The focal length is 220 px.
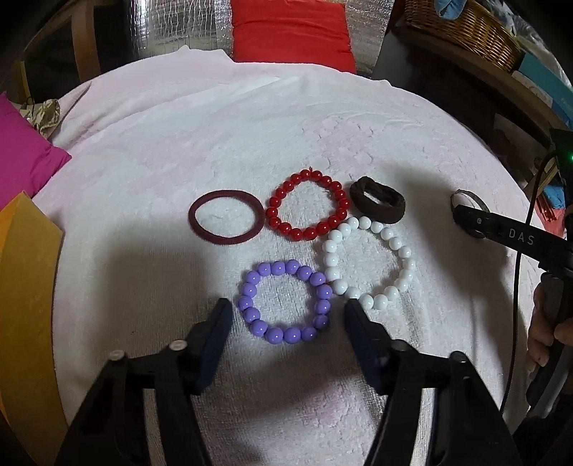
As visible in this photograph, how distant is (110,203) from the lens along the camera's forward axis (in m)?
0.148

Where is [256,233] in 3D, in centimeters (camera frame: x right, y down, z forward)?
(-2.0, -0.9, 14.7)

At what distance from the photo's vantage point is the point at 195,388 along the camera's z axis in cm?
6.2

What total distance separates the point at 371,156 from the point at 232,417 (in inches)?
9.67

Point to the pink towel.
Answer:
(251, 143)

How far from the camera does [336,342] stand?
0.113 m

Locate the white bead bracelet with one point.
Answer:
(369,264)

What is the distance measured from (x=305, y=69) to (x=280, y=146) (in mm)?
375

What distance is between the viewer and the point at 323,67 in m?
0.409

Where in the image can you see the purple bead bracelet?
(285, 302)

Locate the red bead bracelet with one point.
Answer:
(307,205)

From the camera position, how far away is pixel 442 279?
136 mm

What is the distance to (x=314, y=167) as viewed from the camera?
7.25 inches

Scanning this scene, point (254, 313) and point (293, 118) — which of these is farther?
point (293, 118)

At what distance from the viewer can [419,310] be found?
4.83 inches

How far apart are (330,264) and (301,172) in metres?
0.082

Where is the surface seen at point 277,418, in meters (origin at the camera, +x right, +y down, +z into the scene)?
(-0.004, 0.088, 0.088)

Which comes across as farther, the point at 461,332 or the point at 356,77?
the point at 356,77

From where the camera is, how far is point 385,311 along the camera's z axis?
0.122 metres

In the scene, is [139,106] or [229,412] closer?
[229,412]

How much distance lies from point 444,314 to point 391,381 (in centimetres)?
9.6
